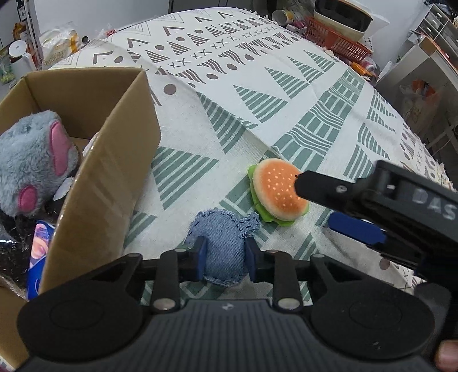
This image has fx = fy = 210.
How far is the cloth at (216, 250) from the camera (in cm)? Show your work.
True size ≈ 5.3 cm
Endpoints: (209, 282), (227, 210)
Apparent size = sqrt((227 - 209)^2 + (282 - 210)^2) = 74 px
Depth = focal length * true size / apparent size = 210 * 5.3 / 74 = 15.0 cm
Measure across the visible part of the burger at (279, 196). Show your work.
True size ≈ 5.9 cm
Endpoints: (269, 158), (287, 225)
Apparent size = sqrt((287 - 269)^2 + (225 - 158)^2) = 69 px
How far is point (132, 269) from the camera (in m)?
0.08
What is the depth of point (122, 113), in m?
0.11
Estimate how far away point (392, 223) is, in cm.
7.1
